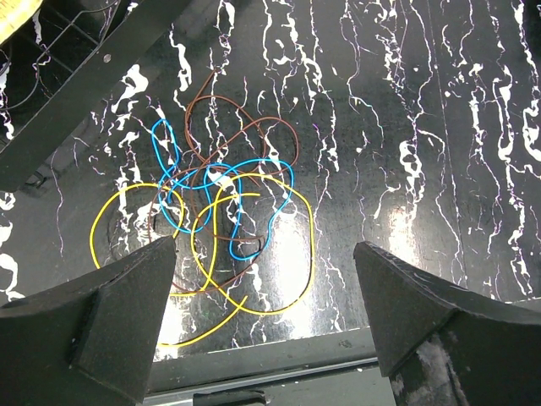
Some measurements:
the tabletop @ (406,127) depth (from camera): 383 millimeters
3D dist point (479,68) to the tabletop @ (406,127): 130 millimeters
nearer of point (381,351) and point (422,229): Point (381,351)
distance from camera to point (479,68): 403 millimeters
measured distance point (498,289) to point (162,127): 424 millimeters
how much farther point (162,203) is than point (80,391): 262 millimeters
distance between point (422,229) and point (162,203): 288 millimeters
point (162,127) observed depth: 343 millimeters
